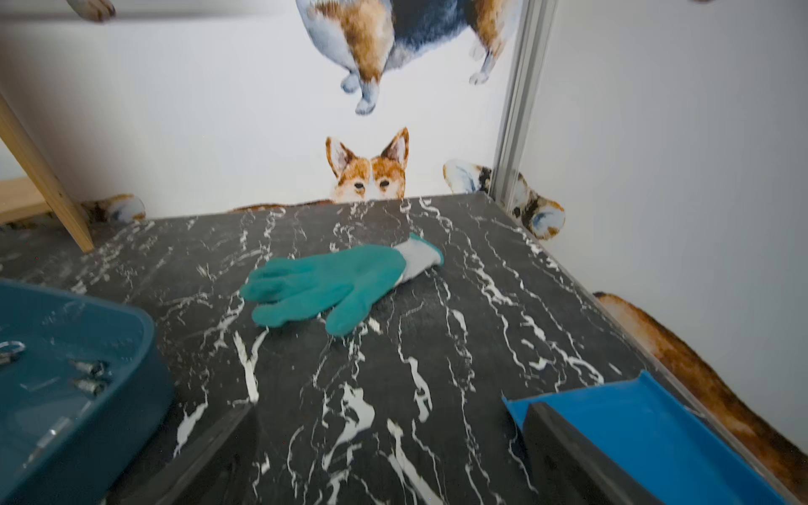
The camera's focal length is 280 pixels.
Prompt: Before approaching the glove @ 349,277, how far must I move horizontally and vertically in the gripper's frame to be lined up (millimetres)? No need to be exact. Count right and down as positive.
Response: [-50, 73]

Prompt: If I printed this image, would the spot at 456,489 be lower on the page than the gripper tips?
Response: yes

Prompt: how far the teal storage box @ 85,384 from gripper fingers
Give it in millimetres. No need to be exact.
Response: 293

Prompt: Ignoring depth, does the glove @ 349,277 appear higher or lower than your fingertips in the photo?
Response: higher

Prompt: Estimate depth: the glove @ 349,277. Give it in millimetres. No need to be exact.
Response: 314

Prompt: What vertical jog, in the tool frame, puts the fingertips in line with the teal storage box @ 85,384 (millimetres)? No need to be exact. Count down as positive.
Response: 105

